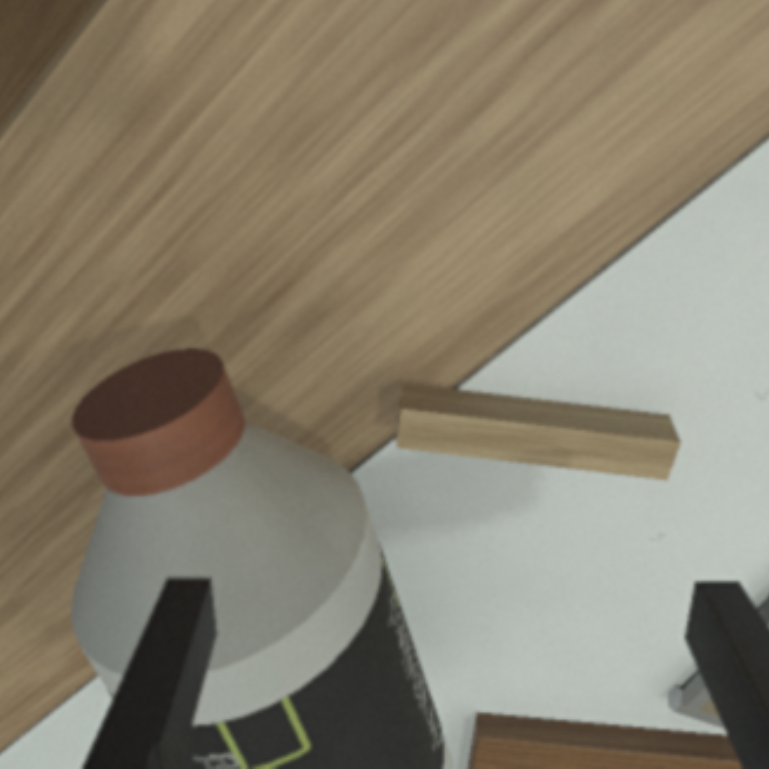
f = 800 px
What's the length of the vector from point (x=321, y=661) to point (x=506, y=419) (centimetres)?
6.4 centimeters.
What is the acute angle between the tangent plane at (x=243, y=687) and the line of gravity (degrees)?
71 deg.
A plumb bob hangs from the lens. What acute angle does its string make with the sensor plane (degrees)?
56 deg.
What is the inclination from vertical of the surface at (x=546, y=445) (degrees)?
90 deg.
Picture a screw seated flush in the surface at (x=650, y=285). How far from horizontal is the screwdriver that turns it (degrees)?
90 deg.
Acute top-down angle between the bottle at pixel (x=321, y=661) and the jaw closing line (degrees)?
76 deg.
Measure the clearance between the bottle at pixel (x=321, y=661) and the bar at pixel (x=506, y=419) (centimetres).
1.2 centimeters.
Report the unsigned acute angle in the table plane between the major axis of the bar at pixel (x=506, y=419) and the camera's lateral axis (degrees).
6 deg.
